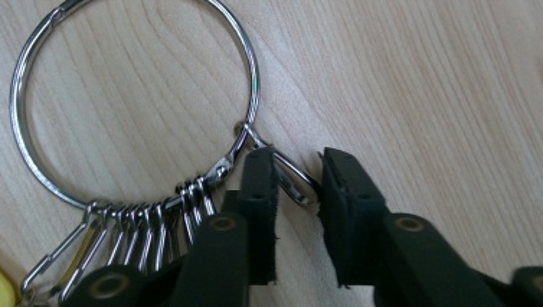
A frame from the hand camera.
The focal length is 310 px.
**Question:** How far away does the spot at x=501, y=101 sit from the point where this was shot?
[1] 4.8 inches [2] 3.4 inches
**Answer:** [1] 4.8 inches

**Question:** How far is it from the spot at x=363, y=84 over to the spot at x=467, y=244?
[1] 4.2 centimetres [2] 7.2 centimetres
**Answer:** [2] 7.2 centimetres

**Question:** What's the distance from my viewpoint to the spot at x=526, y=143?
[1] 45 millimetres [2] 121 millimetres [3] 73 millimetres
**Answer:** [2] 121 millimetres

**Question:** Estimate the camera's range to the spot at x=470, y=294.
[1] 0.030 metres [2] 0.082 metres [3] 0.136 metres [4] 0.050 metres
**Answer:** [4] 0.050 metres

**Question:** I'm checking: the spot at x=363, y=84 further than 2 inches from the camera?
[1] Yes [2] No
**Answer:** [1] Yes

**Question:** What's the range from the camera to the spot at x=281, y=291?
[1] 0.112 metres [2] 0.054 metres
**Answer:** [1] 0.112 metres

